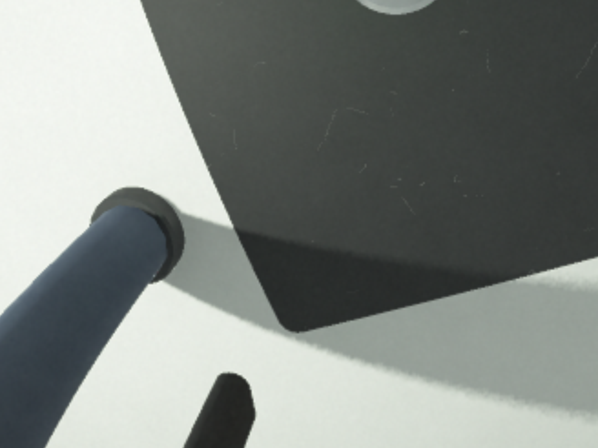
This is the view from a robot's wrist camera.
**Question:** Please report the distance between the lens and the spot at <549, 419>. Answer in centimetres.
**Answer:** roughly 58.7 cm

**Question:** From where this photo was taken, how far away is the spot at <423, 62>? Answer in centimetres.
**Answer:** roughly 46.8 cm

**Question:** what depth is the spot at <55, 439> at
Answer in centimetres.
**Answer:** roughly 75.2 cm

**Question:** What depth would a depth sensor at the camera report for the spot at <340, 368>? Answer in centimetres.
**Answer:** roughly 60.7 cm

